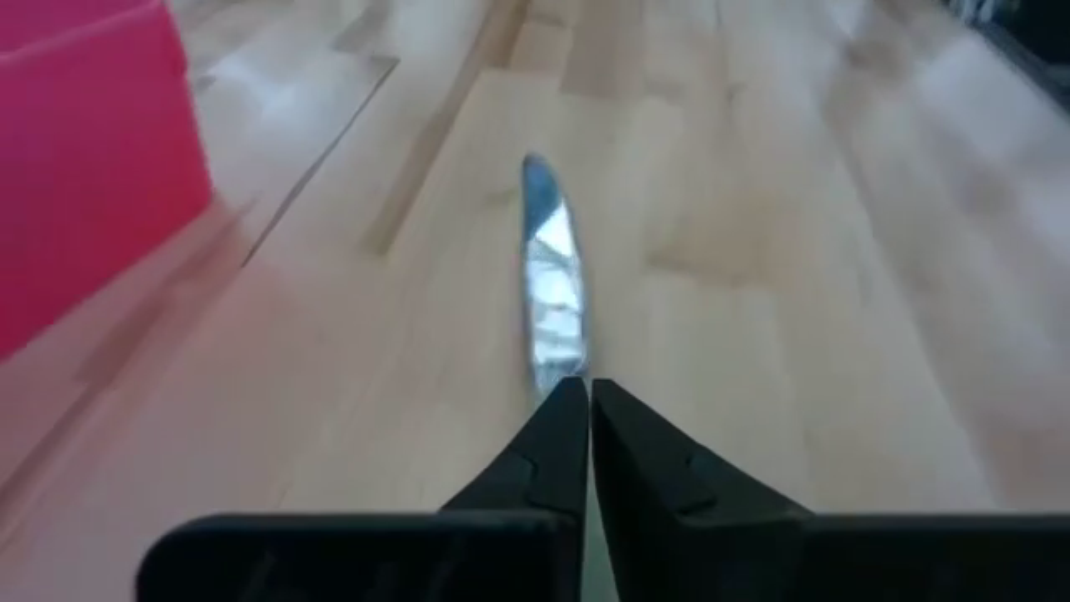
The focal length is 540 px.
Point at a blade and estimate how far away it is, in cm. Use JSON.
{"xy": [555, 300], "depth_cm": 16.5}
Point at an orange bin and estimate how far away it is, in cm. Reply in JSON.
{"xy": [106, 186], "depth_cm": 15.8}
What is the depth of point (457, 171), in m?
0.22
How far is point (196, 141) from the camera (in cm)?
18.1
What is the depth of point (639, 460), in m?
0.07
